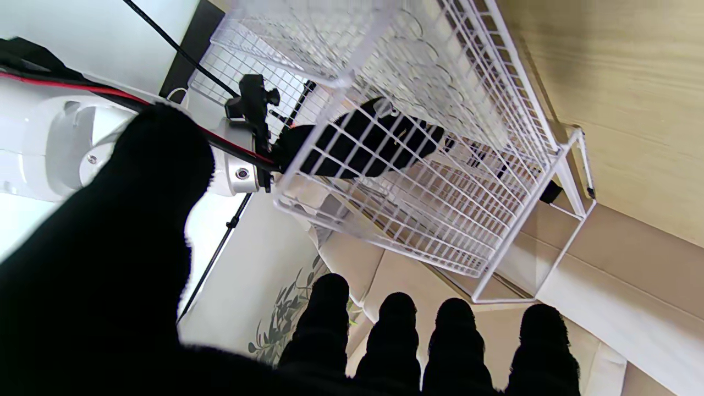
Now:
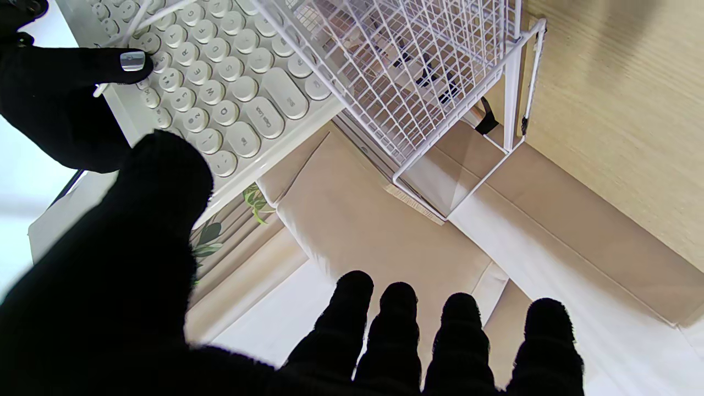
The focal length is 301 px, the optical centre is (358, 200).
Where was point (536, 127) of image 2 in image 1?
[605, 194]
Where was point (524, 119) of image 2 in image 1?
[589, 188]
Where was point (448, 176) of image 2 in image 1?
[524, 251]
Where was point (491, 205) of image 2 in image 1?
[580, 276]
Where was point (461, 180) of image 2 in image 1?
[539, 254]
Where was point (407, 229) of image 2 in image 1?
[493, 311]
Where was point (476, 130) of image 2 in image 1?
[540, 200]
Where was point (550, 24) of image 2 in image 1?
[586, 131]
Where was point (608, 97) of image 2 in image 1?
[674, 182]
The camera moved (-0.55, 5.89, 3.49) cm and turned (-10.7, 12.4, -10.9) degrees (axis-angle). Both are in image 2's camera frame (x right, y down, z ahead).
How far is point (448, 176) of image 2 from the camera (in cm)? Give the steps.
Match in image 1: (524, 251)
Lens distortion: small
Corrected for the turn = (524, 251) rotated by (10.7, -12.4, 10.9) degrees = (439, 214)
Disparity in y = 214 - 176 = 38 px
Pixels from centre = 214 - 200 = 14 px
Depth = (focal length * move down - pixels from centre * move ahead) / disparity = (301 * 5.89 - 14 * 3.49) / 38 = (1772.89 - 48.86) / 38 = 1724.03 / 38 = 45.4 cm
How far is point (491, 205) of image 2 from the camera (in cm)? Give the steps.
Match in image 1: (580, 276)
Lens distortion: small
Corrected for the turn = (580, 276) rotated by (10.7, -12.4, 10.9) degrees = (476, 242)
Disparity in y = 242 - 205 = 37 px
Pixels from centre = 242 - 200 = 42 px
Depth = (focal length * move down - pixels from centre * move ahead) / disparity = (301 * 5.89 - 42 * 3.49) / 37 = (1772.89 - 146.58) / 37 = 1626.31 / 37 = 44.0 cm
